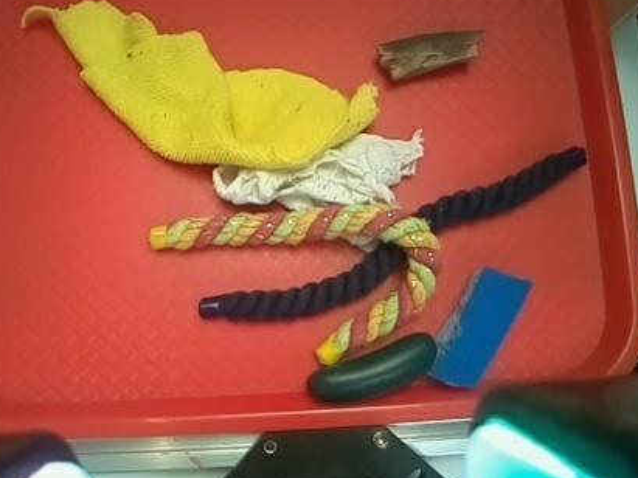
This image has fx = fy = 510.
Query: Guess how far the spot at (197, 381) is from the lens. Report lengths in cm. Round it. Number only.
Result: 29
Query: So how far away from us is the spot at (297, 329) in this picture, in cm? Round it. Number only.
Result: 30
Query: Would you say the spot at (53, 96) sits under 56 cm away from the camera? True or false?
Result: true
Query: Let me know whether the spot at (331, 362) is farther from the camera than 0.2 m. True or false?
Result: true
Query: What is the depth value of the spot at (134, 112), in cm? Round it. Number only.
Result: 30
